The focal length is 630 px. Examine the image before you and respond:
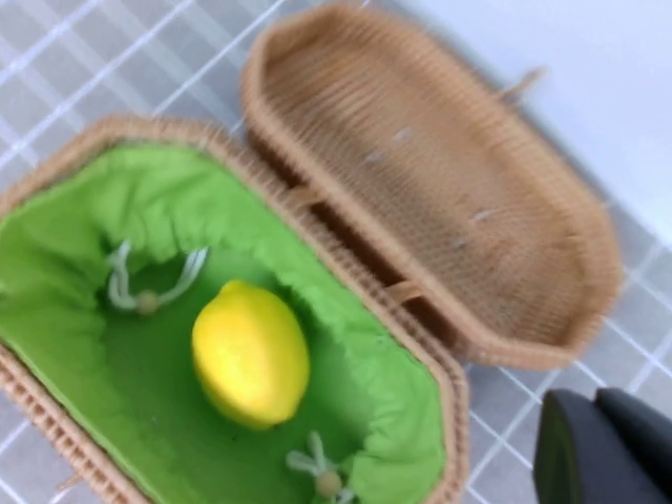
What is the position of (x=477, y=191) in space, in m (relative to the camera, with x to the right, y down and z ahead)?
(0.098, -0.051, 0.438)

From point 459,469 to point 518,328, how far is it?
0.129m

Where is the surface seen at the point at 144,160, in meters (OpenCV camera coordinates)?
(-0.097, -0.054, 0.328)

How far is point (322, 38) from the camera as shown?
0.435m

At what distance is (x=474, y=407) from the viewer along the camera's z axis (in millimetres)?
418

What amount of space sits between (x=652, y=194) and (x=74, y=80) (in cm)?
42.4

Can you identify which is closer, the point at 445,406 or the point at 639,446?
the point at 639,446

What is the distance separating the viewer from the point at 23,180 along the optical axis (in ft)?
1.041

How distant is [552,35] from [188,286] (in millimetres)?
291

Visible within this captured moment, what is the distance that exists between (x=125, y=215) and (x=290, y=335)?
114mm

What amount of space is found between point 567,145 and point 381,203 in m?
0.166

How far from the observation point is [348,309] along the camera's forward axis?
0.362 meters

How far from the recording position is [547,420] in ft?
0.363

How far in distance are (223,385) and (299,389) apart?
0.143 feet

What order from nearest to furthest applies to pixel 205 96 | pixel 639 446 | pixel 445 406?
pixel 639 446 < pixel 445 406 < pixel 205 96

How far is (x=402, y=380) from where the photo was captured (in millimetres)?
356

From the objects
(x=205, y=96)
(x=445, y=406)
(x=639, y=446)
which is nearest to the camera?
(x=639, y=446)

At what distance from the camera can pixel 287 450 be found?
1.256ft

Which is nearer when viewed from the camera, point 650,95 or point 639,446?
point 639,446

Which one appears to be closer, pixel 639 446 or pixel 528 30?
pixel 639 446

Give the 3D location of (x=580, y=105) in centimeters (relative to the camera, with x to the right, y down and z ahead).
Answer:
(17.2, -11.2, 44.9)

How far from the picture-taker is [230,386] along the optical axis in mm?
352

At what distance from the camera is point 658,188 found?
0.452 meters
